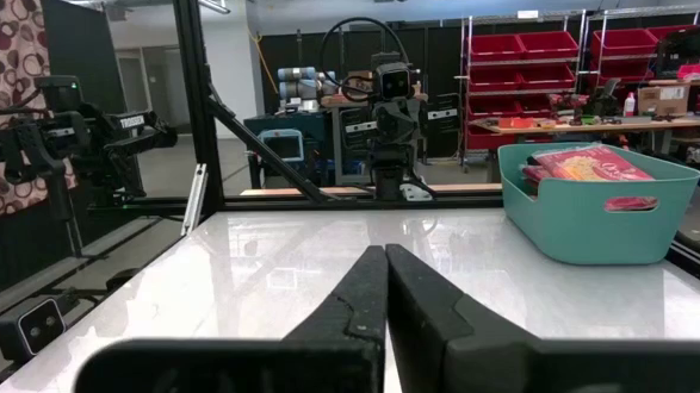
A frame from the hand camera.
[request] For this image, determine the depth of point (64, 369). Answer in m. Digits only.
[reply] 0.348
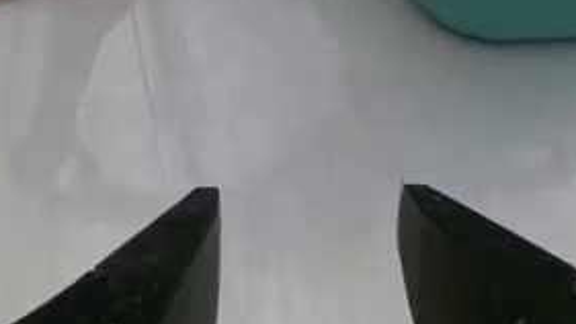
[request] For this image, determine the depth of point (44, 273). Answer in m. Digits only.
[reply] 0.243
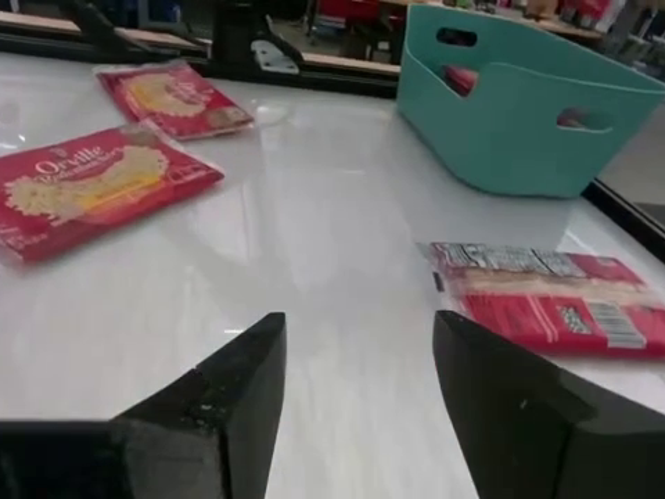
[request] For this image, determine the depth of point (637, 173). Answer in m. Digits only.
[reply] 3.065
